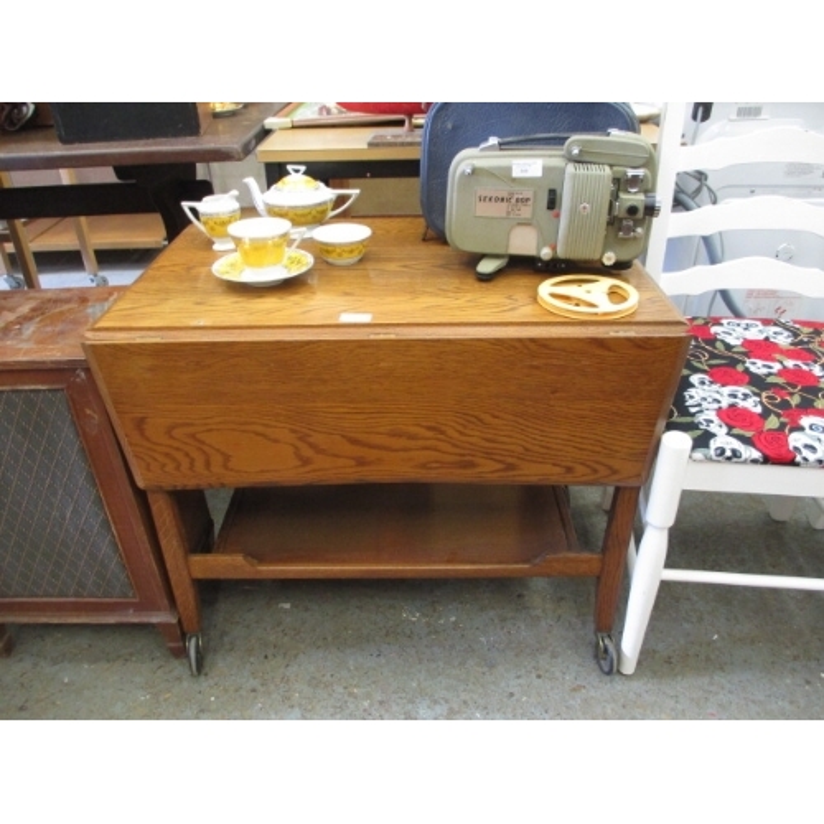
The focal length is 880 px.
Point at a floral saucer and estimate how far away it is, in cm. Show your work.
Pixel: (262, 276)
Opposite edges: (213, 274), (313, 262)
Apparent span = √((313 - 213)² + (274 - 262)²) = 101 px
Actual span ≈ 14.4 cm
Depth = focal length × actual span / apparent span = 880 × 14.4 / 101 = 125.5 cm
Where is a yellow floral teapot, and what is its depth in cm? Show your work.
Pixel: (300, 198)
Opposite edges: (252, 195), (351, 203)
Apparent span = √((351 - 252)² + (203 - 195)²) = 99 px
Actual span ≈ 15.3 cm
Depth = focal length × actual span / apparent span = 880 × 15.3 / 99 = 136.0 cm
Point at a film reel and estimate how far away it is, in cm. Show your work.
Pixel: (587, 297)
Opposite edges: (538, 294), (636, 300)
Apparent span = √((636 - 538)² + (300 - 294)²) = 98 px
Actual span ≈ 13.5 cm
Depth = focal length × actual span / apparent span = 880 × 13.5 / 98 = 121.2 cm
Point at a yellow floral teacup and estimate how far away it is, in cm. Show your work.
Pixel: (262, 241)
Opposite edges: (233, 239), (299, 241)
Apparent span = √((299 - 233)² + (241 - 239)²) = 66 px
Actual span ≈ 9.2 cm
Depth = focal length × actual span / apparent span = 880 × 9.2 / 66 = 122.7 cm
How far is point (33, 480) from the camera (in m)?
1.300
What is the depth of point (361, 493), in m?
1.598
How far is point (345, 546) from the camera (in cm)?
146.6
